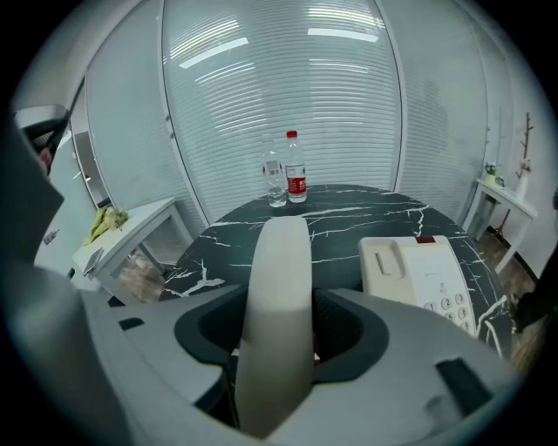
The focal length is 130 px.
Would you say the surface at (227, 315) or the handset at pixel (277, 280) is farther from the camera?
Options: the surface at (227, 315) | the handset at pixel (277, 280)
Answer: the handset at pixel (277, 280)
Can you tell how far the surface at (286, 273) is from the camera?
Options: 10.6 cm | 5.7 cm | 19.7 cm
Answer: 10.6 cm
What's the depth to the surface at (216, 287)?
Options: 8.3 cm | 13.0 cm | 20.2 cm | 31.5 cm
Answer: 20.2 cm
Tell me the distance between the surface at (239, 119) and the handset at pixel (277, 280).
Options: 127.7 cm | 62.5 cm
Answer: 62.5 cm
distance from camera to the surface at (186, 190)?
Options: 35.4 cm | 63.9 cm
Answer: 63.9 cm
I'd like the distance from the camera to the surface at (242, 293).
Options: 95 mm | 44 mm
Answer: 95 mm
